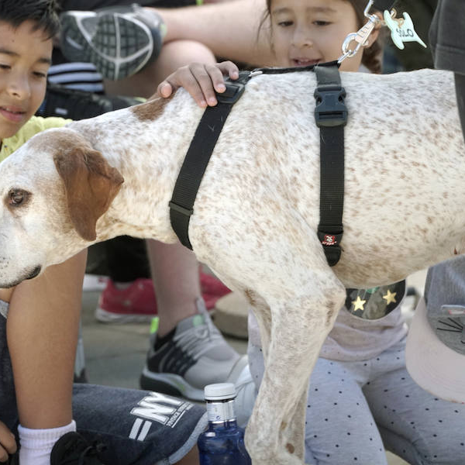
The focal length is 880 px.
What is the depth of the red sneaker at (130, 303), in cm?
519.1
